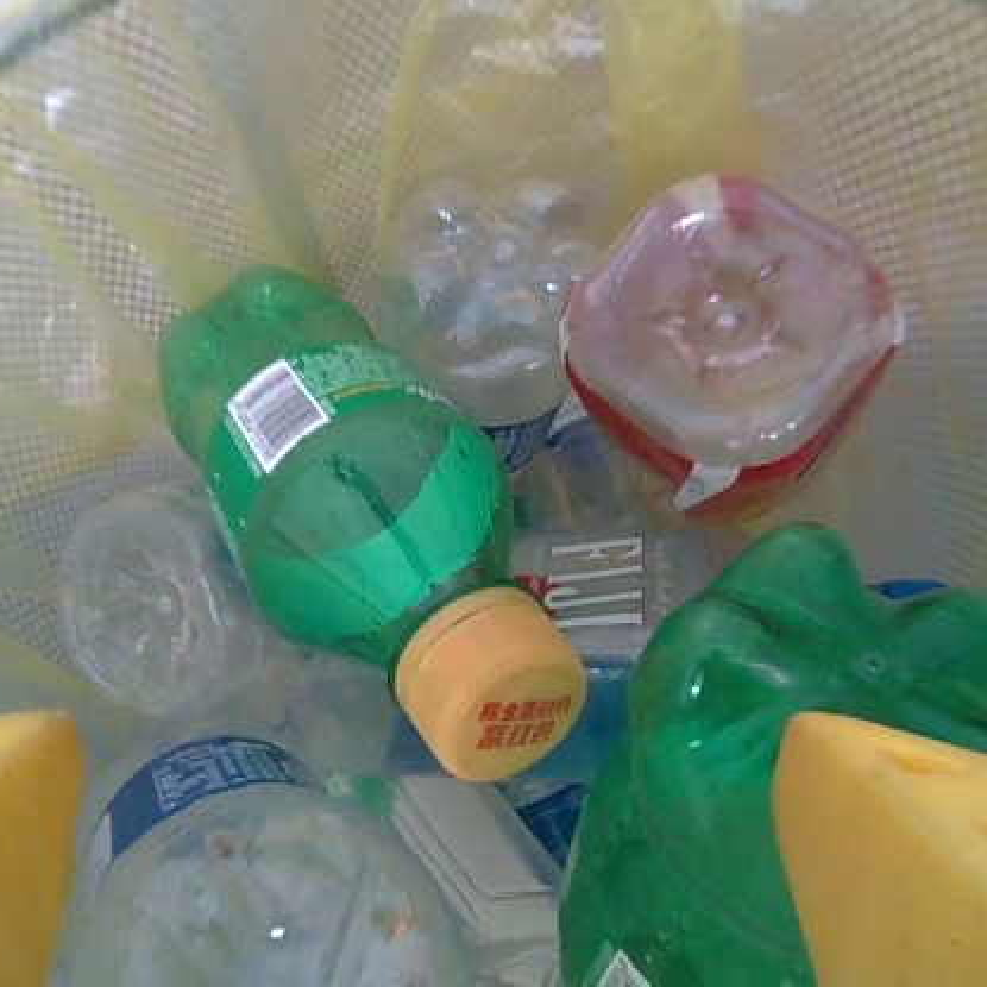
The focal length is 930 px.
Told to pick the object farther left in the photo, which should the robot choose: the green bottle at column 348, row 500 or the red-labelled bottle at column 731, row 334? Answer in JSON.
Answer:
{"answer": "the green bottle"}
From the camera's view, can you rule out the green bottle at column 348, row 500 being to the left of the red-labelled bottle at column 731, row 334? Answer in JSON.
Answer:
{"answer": "no"}
